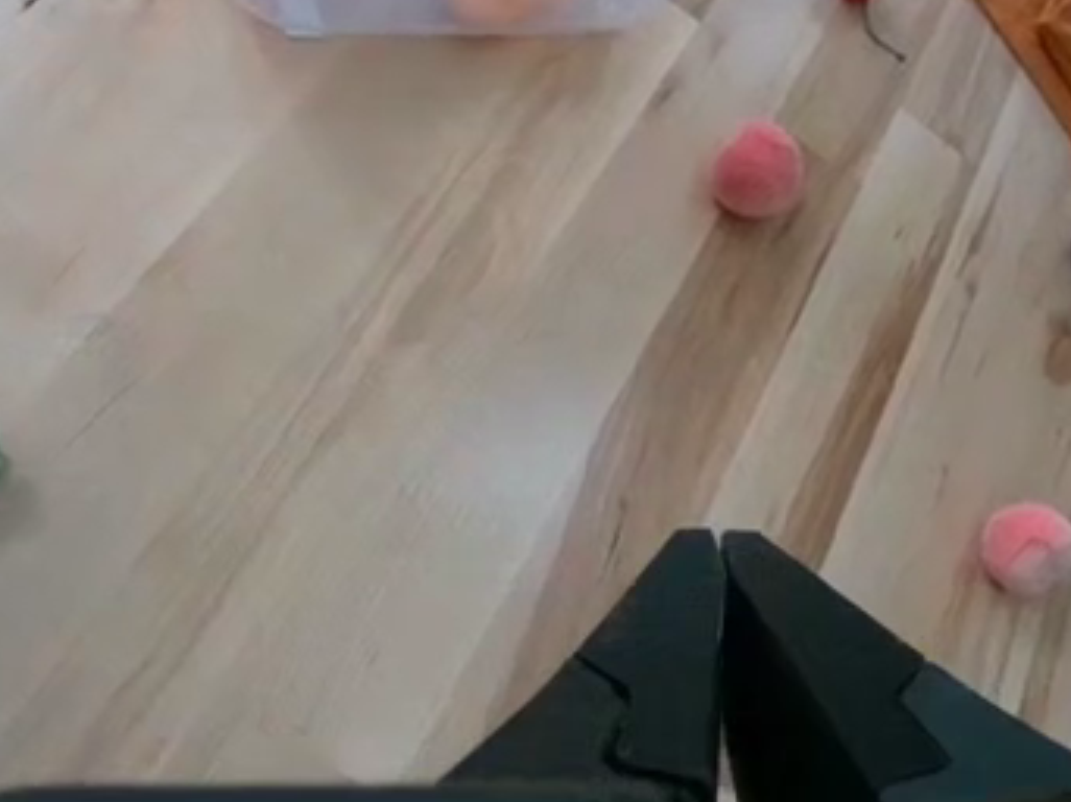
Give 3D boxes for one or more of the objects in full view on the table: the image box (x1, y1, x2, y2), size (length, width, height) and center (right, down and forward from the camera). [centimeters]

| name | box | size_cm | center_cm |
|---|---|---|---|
| pink fuzzy ball | [711, 119, 805, 219] | [3.0, 2.7, 2.7] | [7.7, -7.9, 35.8] |

